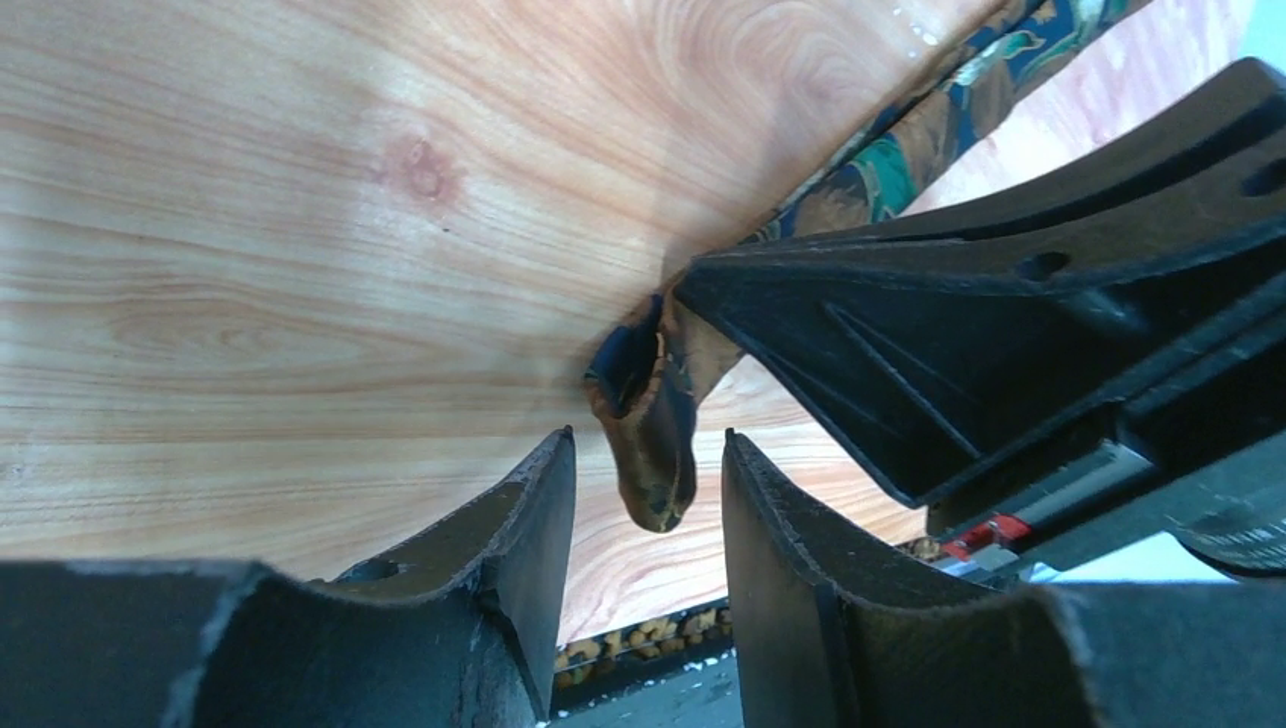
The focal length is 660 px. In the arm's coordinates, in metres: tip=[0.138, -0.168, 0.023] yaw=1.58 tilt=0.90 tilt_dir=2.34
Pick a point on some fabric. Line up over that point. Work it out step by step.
Fabric: at (663, 360)
Going straight down, the gripper lands at: (648, 446)
Offset right in the picture ~ 0.011 m
Offset up in the picture ~ 0.016 m
Picture right, in the arm's axes = (cos(yaw), sin(yaw)) = (cos(1.58), sin(1.58)) = (-0.009, 1.000)
Picture up, in the arm's axes = (-sin(yaw), cos(yaw)) = (-1.000, -0.009)
Move = offset right * picture right + offset up * picture up = 0.011 * (-0.009, 1.000) + 0.016 * (-1.000, -0.009) = (-0.016, 0.011) m
New position = tip + move = (0.138, -0.168) + (-0.016, 0.011) = (0.122, -0.157) m
Length of the move = sqrt((-0.016)**2 + 0.011**2) = 0.019 m
Lined up before moving (within 0.02 m)? 0.019 < 0.02, so yes
